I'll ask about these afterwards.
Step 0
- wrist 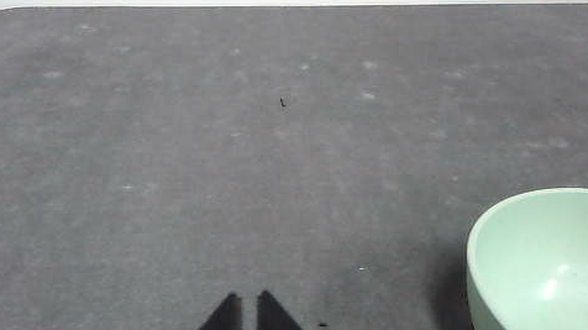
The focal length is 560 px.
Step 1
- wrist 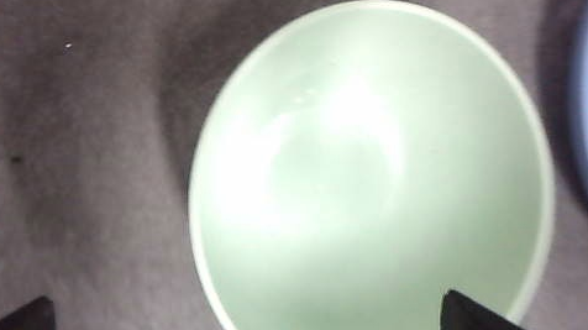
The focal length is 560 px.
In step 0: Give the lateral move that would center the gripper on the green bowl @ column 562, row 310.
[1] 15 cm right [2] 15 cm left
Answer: 1
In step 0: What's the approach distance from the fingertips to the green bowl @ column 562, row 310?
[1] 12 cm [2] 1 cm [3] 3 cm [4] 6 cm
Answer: 1
